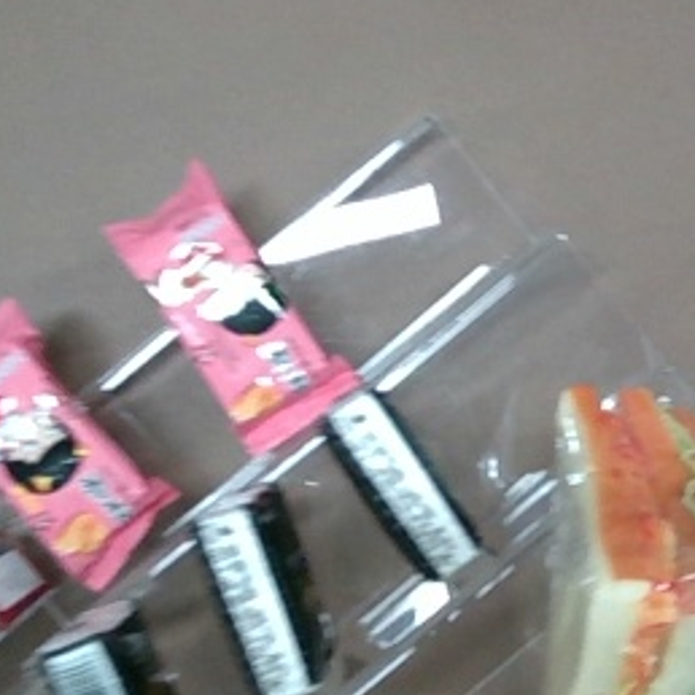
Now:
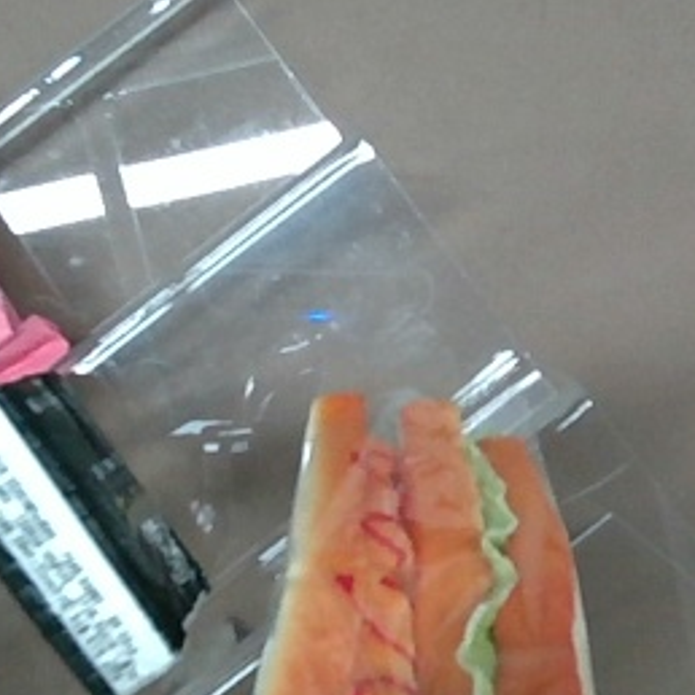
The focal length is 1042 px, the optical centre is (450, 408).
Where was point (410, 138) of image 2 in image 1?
[571, 227]
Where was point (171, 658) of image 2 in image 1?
[474, 553]
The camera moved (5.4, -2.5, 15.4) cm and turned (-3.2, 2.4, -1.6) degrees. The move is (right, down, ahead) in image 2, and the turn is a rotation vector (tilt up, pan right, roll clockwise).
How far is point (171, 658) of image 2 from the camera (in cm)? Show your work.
In image 1: (474, 553)
Lens distortion: small
Corrected for the turn = (474, 553) rotated by (3.2, -2.4, 1.6) degrees = (427, 494)
Shift in x = 427 - 171 = 256 px
Pixels from centre = 427 - 450 = -23 px
Depth = (focal length · move right - pixels from centre · move ahead) / shift = (1042 · 5.4 - (-23) · 15.4) / 256 = (5626.8 - (-354.2)) / 256 = 5981 / 256 = 23.4 cm
